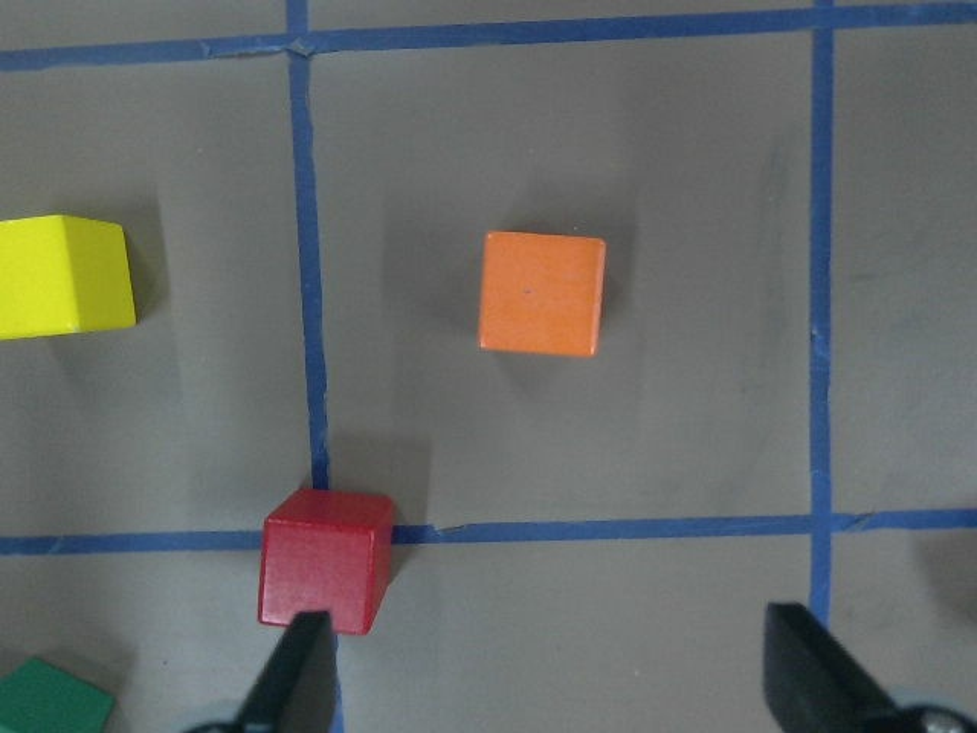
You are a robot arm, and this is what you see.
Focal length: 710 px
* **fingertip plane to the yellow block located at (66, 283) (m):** 0.143
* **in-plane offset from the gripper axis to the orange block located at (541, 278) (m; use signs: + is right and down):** [0.008, -0.079]
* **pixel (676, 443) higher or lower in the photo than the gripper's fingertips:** higher
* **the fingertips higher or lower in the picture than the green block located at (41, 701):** higher
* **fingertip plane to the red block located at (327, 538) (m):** 0.141
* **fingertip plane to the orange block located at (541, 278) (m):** 0.139
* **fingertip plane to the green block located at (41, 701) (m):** 0.172
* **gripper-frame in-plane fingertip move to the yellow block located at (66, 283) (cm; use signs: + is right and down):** [-18.9, -7.7]
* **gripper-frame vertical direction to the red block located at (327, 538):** down
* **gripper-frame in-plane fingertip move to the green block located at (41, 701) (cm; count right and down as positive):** [-23.3, 12.7]
